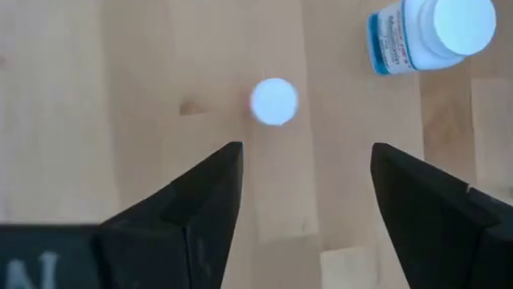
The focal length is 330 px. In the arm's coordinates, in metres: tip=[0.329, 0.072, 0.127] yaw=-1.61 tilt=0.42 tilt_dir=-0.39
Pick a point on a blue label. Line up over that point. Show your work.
Blue label: pixel (393, 39)
Spot straight below the gripper: (260, 132)
Gap right in the image ≈ 0.083 m
Gap up in the image ≈ 0.063 m
Image right, in the arm's axes = (cos(yaw), sin(yaw)) = (cos(-1.61), sin(-1.61)) = (-0.039, -0.999)
Image up, in the arm's axes = (-sin(yaw), cos(yaw)) = (0.999, -0.039)
Move = gap right · image right + gap up · image up = 0.083 · (-0.039, -0.999) + 0.063 · (0.999, -0.039) = (0.060, -0.085) m
New position = tip + move = (0.329, 0.072) + (0.060, -0.085) = (0.389, -0.013) m
Distance to move = √(0.060² + (-0.085)²) = 0.104 m
Lined up to begin with (within 0.02 m)? 0.104 ≥ 0.02, so no
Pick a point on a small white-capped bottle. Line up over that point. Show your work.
Small white-capped bottle: pixel (421, 32)
Spot straight below the gripper: (260, 132)
Gap right in the image ≈ 0.084 m
Gap up in the image ≈ 0.060 m
Image right, in the arm's axes = (cos(yaw), sin(yaw)) = (cos(-1.61), sin(-1.61)) = (-0.039, -0.999)
Image up, in the arm's axes = (-sin(yaw), cos(yaw)) = (0.999, -0.039)
Move = gap right · image right + gap up · image up = 0.084 · (-0.039, -0.999) + 0.060 · (0.999, -0.039) = (0.057, -0.086) m
New position = tip + move = (0.329, 0.072) + (0.057, -0.086) = (0.386, -0.014) m
Distance to move = √(0.057² + (-0.086)²) = 0.103 m
Lined up to begin with (within 0.02 m)? 0.103 ≥ 0.02, so no
